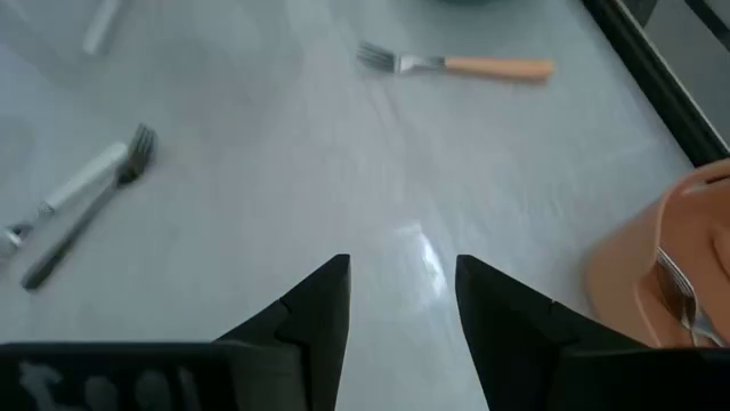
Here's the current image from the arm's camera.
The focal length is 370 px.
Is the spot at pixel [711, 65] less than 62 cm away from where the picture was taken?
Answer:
Yep
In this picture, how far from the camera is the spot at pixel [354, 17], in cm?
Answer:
~42.0 cm
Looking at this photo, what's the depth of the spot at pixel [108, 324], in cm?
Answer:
~31.3 cm
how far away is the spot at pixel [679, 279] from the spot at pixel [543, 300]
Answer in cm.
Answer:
~33.5 cm
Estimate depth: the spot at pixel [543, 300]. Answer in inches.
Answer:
~2.9 in
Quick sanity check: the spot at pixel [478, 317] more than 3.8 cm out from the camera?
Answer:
Yep
